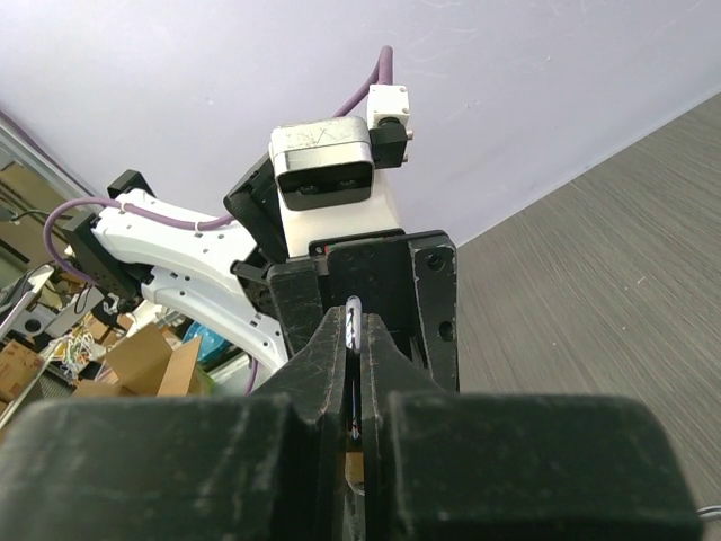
Operator: camera to pixel column 453, row 211 distance pls
Report lengths in centimetres.
Robot: About 77.4 centimetres.
Operator: Estimate how far from the lens pixel column 481, row 273 is. Report lengths in centimetres.
Robot: About 66.1 centimetres.
Operator: Where along the depth axis is pixel column 666, row 269, counting from the camera, in centimetres?
Robot: About 48.0 centimetres.
Operator: distance camera pixel column 416, row 289
Report lengths in centimetres.
Robot: About 20.3 centimetres.
Operator: What is the depth value of pixel column 501, row 26, in centimetres?
Robot: About 61.9 centimetres.
